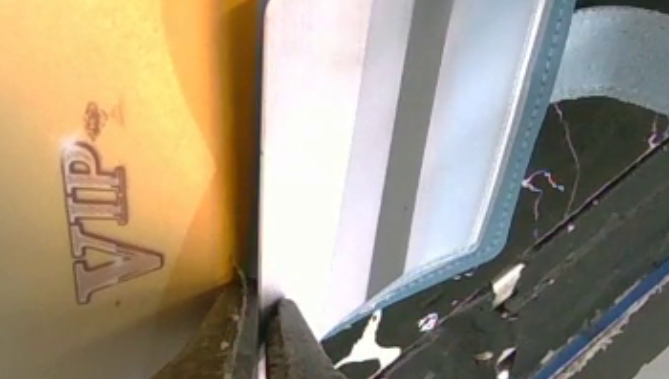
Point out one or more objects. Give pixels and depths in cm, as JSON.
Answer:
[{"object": "white card", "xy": [345, 123], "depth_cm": 14.2}, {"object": "gold card", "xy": [33, 163], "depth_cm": 10.6}]

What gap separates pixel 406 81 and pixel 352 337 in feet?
0.24

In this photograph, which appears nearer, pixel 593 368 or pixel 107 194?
pixel 107 194

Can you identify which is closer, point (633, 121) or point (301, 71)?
point (301, 71)

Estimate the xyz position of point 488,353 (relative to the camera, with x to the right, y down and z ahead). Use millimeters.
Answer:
(45, 49, 248)

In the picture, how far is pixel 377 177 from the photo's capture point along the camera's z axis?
6.20 inches

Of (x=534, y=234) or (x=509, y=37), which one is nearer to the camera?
(x=509, y=37)

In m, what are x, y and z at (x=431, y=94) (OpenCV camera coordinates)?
(0.018, -0.018, 0.157)

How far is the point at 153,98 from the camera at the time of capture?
0.11 meters

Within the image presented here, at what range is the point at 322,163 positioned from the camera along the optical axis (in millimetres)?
142

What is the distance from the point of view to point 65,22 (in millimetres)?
100

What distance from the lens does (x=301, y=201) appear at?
0.468 ft

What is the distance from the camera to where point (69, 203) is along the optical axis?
4.43 inches

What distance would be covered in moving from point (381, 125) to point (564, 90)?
0.06m

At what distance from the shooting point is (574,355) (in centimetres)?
28.6

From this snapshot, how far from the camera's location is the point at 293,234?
0.478 ft

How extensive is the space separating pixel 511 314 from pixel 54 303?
0.521 ft

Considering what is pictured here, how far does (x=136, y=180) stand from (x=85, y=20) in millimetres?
26
